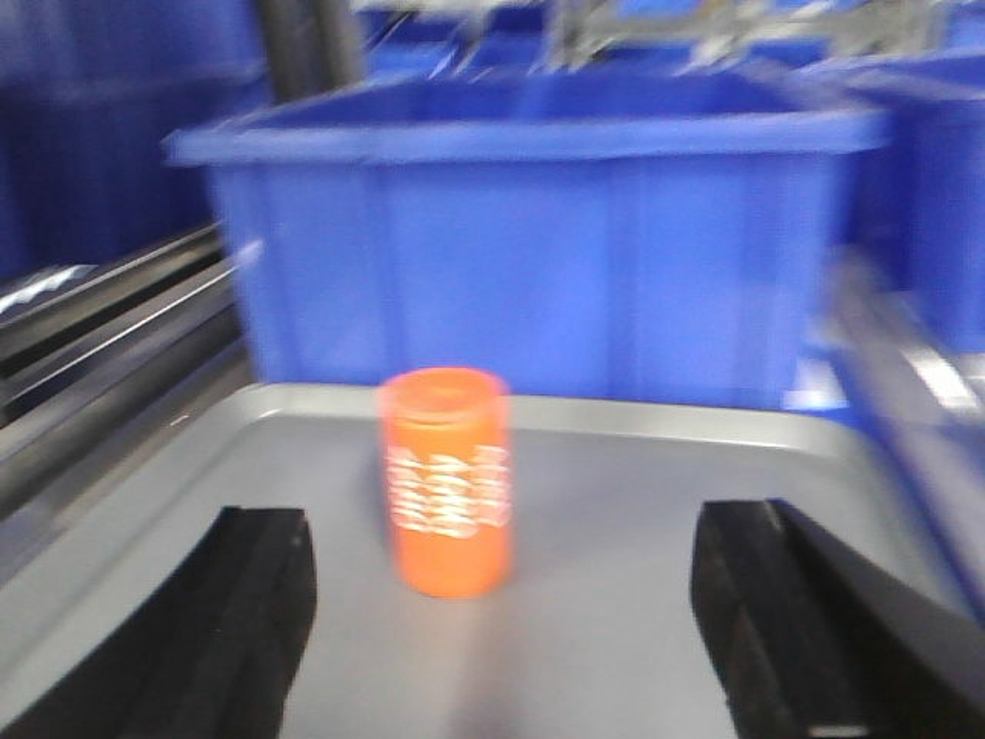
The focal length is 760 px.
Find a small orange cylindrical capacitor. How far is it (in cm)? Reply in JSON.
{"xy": [447, 482], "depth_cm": 28.9}
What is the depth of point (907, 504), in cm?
34.4
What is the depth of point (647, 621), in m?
0.296
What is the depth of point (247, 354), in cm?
56.5
